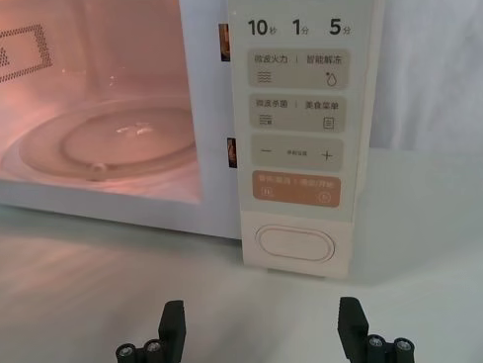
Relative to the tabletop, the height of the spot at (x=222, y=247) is 0.000 m.
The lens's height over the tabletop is 0.224 m.
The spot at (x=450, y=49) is 0.107 m above the tabletop.
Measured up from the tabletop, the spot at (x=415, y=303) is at 0.000 m.
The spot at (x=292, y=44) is 0.180 m above the tabletop.
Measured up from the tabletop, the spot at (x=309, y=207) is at 0.075 m.
